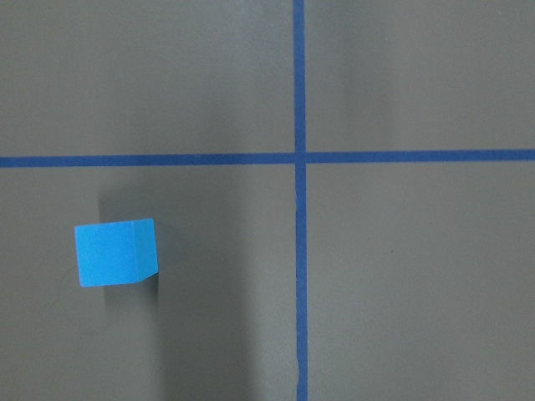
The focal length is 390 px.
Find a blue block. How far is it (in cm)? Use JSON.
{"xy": [115, 252], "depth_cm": 31.1}
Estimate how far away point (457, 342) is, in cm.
35.5
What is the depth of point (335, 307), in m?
0.358
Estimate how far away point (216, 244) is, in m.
0.361
